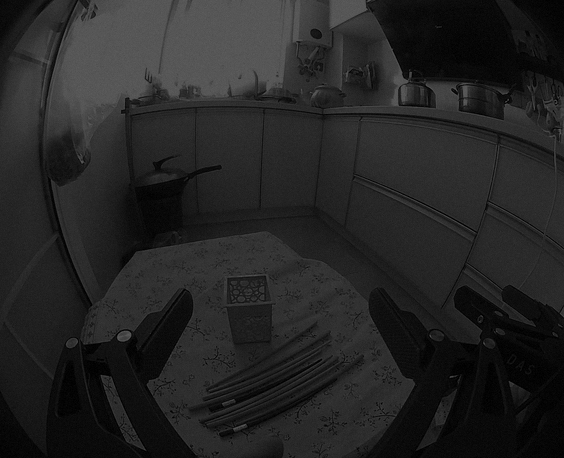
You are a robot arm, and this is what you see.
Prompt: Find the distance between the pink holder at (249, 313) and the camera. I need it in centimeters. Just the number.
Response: 31

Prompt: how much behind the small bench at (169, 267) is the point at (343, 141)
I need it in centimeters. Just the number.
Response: 64

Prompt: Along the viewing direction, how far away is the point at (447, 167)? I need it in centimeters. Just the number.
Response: 58

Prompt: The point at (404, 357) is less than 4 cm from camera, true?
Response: nope

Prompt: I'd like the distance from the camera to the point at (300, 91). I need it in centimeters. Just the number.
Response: 160

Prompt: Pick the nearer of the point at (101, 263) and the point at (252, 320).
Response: point at (252, 320)

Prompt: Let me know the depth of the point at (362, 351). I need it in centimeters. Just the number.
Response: 33

